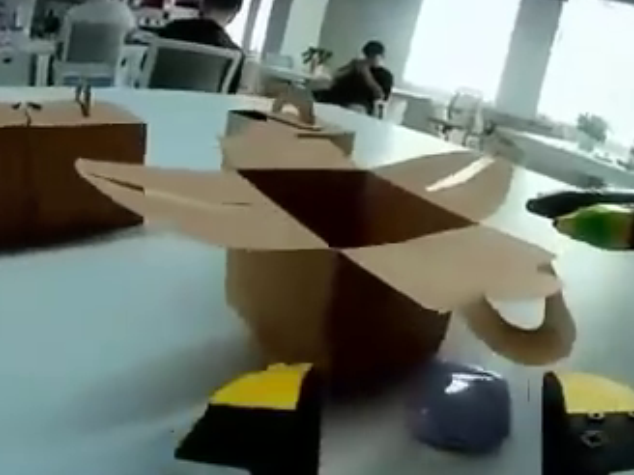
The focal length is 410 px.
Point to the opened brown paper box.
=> column 343, row 271
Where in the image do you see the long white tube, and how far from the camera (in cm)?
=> Long white tube not visible.
